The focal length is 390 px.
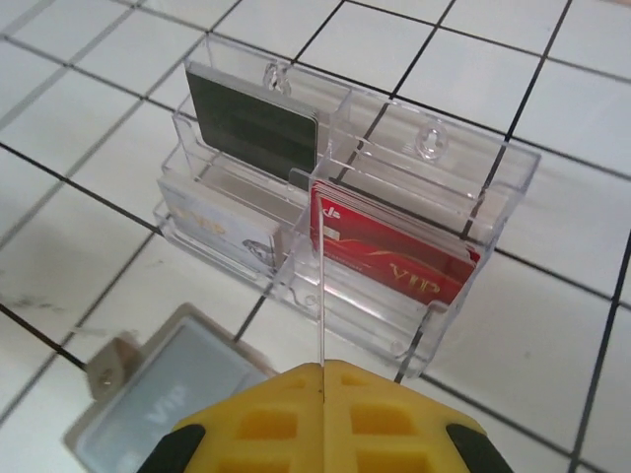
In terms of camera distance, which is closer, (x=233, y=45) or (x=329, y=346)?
(x=329, y=346)

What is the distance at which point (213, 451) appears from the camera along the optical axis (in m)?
0.057

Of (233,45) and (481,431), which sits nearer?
(481,431)

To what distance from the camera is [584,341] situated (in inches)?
9.20

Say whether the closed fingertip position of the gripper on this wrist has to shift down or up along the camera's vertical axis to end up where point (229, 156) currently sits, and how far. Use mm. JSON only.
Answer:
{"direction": "up", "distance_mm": 89}

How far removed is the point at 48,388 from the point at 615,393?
1.114ft

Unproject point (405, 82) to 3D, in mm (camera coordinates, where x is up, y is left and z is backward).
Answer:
(138, -79, -337)

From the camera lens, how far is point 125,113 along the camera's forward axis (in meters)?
0.343

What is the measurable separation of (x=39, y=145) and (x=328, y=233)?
0.281 meters

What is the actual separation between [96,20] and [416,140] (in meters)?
0.359

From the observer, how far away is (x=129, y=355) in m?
0.246

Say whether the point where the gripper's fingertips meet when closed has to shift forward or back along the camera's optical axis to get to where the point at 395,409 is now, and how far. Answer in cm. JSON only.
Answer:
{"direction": "back", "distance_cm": 2.3}

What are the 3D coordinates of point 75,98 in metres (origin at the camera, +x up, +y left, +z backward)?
(0.132, 0.221, -0.355)

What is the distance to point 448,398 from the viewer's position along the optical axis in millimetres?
225

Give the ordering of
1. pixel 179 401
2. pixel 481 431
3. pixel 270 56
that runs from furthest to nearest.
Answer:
pixel 270 56, pixel 179 401, pixel 481 431

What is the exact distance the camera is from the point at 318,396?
73 mm

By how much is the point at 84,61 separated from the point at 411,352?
400 millimetres

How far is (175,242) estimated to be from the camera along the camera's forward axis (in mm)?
282

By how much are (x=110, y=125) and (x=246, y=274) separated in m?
0.193

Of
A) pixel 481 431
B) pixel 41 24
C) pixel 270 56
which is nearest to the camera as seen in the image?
pixel 481 431

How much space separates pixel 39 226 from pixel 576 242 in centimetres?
39.0

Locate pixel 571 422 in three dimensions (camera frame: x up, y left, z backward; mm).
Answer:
(-101, -143, -215)

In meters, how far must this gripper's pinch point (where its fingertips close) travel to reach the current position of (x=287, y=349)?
0.155

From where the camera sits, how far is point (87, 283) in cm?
27.2

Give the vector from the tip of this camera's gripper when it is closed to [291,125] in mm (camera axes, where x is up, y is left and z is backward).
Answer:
(95, 15, -111)

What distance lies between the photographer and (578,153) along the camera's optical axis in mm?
293

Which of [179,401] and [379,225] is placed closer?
[379,225]
